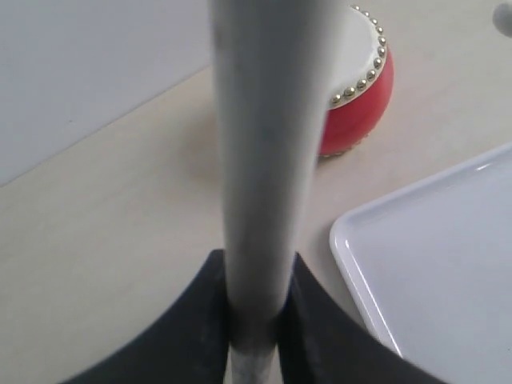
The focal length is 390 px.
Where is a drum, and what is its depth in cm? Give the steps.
Pixel: (365, 74)
Edge pixels: (350, 148), (375, 19)
Size in pixels = √((375 − 350)² + (148 − 19)²) = 131 px
Physical size ≈ 12.0 cm
Distance from the camera = focal length × physical size / size in pixels = 390 × 12.0 / 131 = 35.7 cm
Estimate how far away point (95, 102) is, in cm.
48.4
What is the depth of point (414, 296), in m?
0.345
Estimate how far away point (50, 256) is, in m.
0.455
